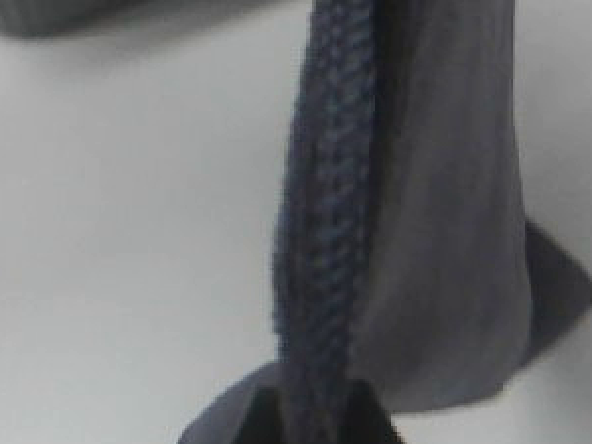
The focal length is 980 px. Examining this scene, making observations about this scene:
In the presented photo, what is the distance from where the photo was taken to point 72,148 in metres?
0.407

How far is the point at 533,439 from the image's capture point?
0.341m

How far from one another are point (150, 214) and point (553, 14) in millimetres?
203

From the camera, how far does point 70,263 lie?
0.378 m

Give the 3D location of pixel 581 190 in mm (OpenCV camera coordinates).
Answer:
(114, -13, 394)

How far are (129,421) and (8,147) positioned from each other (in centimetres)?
13.3

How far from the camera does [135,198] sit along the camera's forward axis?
39.4cm

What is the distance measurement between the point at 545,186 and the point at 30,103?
8.55 inches

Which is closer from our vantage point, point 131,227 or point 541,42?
point 131,227

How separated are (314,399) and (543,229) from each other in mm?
300

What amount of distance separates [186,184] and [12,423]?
4.44 inches

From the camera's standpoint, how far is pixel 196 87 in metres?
0.423

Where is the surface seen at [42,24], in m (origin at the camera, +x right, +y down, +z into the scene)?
(-0.111, -0.086, 0.431)

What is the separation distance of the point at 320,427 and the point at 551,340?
274 millimetres

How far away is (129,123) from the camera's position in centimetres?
41.4

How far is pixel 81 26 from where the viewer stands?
443 mm

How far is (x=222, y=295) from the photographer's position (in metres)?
0.370

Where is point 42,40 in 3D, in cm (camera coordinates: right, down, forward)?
(-11.3, -8.1, 43.9)

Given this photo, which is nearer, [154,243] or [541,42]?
[154,243]

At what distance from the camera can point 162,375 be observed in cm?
35.3
